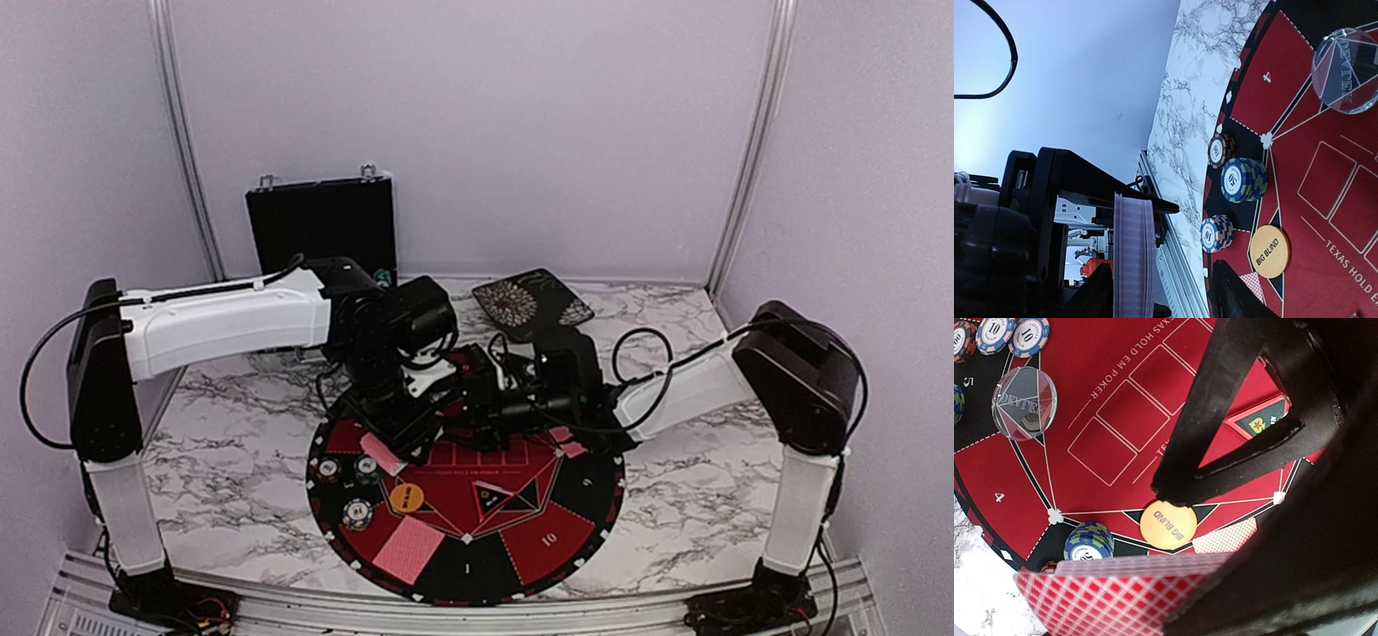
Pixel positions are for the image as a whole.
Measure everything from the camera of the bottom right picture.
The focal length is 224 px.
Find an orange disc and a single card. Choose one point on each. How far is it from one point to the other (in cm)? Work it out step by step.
Orange disc: at (1167, 525), depth ≈ 18.8 cm
Single card: at (1224, 540), depth ≈ 20.2 cm
Difference in the image plane ≈ 5.6 cm
Depth difference = 20.2 - 18.8 = 1.4 cm
Distance = sqrt(difference in the image plane^2 + depth difference^2) = sqrt(5.6^2 + 1.4^2) = 5.8 cm
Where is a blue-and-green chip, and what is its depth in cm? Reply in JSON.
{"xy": [1089, 542], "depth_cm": 16.0}
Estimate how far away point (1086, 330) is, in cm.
13.8
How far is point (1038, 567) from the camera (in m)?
0.195
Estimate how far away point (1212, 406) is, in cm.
6.3
